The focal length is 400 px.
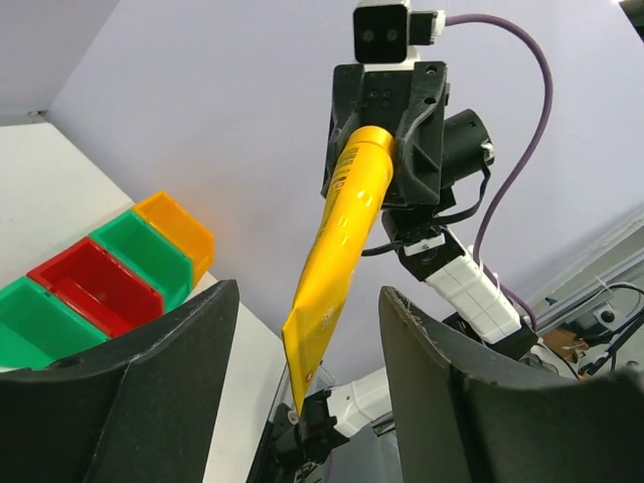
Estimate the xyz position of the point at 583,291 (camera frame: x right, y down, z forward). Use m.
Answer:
(0.515, 0.089, 0.766)

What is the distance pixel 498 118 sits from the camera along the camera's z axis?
73.0 centimetres

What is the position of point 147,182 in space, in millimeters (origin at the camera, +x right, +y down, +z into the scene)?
(-374, -137, 855)

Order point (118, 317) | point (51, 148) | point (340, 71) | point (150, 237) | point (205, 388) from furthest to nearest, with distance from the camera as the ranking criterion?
1. point (51, 148)
2. point (150, 237)
3. point (118, 317)
4. point (340, 71)
5. point (205, 388)

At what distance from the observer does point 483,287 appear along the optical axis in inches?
18.10

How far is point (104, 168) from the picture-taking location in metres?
0.856

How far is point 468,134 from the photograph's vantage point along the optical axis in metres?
0.342

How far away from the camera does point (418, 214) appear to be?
379 millimetres

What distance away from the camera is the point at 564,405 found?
4.0cm

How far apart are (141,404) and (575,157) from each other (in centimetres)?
86.5

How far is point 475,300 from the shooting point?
0.472m

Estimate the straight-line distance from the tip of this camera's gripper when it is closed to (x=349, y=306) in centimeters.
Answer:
76.8

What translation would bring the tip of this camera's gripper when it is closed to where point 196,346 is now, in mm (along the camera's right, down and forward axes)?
(-28, 10, -45)

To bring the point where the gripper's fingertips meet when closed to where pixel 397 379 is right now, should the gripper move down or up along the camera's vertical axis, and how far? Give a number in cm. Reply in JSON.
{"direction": "down", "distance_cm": 2.0}

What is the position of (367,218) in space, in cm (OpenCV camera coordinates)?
(1.9, -1.1, 15.4)

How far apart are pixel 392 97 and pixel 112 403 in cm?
27.2

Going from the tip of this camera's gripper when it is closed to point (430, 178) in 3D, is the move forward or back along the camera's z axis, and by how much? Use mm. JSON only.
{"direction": "forward", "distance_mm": 109}

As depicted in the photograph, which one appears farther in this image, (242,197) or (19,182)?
(242,197)

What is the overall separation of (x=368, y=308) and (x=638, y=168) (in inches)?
23.19

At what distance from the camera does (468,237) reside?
2.666 feet

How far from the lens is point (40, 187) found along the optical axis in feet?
2.198

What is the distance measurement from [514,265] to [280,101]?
58.7 centimetres

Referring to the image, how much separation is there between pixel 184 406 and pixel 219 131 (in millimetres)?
772

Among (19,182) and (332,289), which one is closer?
(332,289)

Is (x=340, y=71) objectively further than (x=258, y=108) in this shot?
No

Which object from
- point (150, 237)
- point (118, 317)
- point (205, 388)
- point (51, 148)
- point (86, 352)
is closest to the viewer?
point (86, 352)

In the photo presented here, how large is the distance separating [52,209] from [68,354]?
289 mm
